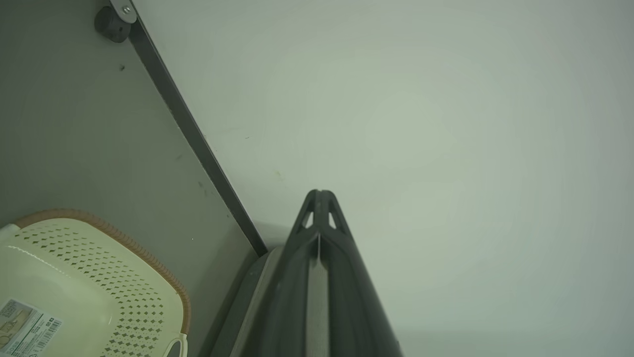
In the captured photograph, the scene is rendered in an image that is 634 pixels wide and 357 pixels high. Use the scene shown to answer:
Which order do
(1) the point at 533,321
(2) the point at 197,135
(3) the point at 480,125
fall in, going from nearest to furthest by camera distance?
(3) the point at 480,125 < (2) the point at 197,135 < (1) the point at 533,321

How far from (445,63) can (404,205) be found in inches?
13.90

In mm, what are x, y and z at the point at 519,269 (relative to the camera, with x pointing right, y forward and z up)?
(619, 710, -245)

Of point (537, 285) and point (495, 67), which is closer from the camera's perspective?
point (495, 67)

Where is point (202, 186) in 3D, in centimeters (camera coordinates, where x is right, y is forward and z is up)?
(-32.8, 68.2, 0.8)

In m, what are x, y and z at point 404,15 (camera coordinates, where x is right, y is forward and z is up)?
(0.162, 0.433, 0.323)

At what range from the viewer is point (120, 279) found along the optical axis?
34.5 centimetres

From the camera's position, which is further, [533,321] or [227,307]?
[533,321]

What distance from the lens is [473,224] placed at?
2.202 feet

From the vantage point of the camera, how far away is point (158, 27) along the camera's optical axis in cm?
47.2

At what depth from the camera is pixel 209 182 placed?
673mm

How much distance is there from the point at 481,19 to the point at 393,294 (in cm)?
82.7

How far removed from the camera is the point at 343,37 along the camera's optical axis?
461 mm

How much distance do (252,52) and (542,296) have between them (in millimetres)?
1121

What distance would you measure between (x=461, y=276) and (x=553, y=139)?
48.9 cm

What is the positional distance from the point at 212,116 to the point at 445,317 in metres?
1.055

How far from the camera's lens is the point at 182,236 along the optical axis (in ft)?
2.018

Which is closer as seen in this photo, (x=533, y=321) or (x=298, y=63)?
(x=298, y=63)

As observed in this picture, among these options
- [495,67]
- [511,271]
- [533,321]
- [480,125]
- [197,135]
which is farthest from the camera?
[533,321]

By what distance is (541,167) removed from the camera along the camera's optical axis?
0.543 m

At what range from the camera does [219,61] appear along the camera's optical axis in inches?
19.75

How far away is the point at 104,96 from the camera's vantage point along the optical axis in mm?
471

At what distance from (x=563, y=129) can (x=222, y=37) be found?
739 mm
